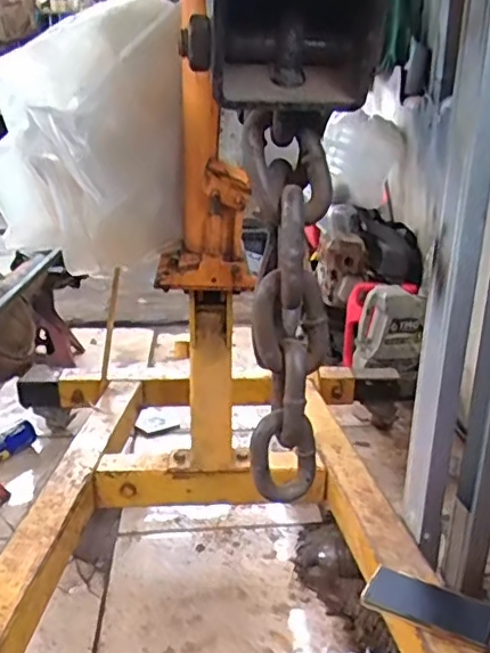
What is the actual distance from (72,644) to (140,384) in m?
0.600

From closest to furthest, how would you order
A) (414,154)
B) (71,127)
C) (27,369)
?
1. (71,127)
2. (27,369)
3. (414,154)

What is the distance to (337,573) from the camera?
3.557ft

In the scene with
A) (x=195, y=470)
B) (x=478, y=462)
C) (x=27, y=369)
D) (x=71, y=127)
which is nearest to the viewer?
(x=71, y=127)

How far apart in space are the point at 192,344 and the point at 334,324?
1.126 metres

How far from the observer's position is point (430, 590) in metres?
0.816

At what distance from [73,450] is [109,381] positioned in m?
0.292

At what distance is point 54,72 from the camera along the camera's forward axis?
90.0cm

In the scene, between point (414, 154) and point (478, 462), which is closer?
point (478, 462)

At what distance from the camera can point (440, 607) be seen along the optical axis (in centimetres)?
78.9

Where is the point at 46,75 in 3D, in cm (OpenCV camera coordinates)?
(-26.4, -33.2, 90.2)

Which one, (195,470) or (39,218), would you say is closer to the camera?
(39,218)

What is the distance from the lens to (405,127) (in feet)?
6.200

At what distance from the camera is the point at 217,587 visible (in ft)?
3.600

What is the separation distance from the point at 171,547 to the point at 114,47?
840 millimetres

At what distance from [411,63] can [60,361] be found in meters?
1.342

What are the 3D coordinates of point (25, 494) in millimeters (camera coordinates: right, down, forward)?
(-494, 378, 1460)

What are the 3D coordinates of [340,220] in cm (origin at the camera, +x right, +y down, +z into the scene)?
(28.7, -31.6, 197.4)

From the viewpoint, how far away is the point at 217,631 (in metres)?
0.997

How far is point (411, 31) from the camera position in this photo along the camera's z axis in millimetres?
1863

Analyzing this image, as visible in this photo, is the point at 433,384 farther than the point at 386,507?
No

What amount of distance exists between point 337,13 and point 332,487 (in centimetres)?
95.9

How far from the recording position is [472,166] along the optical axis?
0.734 metres
